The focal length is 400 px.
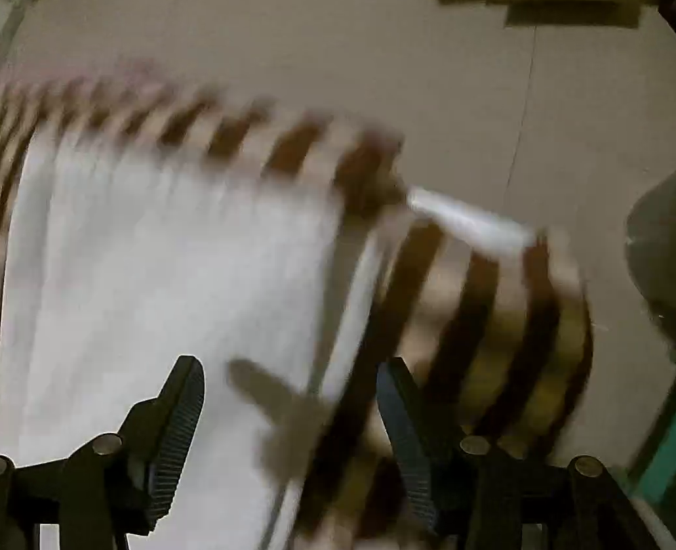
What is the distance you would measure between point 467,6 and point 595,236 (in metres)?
0.437

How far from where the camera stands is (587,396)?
504 millimetres

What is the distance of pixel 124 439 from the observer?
0.239 feet

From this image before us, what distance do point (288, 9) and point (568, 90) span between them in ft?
1.764

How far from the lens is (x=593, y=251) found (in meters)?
0.513

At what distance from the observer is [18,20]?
0.951 m

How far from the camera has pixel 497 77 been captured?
1.844 feet

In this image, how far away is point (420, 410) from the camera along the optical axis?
0.304ft

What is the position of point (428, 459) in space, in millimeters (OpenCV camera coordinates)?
(20, 38, 77)

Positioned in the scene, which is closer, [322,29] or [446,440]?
[446,440]

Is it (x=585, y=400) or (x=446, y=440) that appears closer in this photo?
(x=446, y=440)

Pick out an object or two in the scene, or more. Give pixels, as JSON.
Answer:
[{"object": "pants", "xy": [161, 289]}]

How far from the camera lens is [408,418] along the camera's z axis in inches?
3.59

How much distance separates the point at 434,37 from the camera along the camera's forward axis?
0.589 meters

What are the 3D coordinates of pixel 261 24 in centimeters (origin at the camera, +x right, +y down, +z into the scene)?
(-13.7, -49.5, 67.7)

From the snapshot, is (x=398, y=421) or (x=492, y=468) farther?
(x=398, y=421)

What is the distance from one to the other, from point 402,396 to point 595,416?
58.2cm

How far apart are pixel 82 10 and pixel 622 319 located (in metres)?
1.496
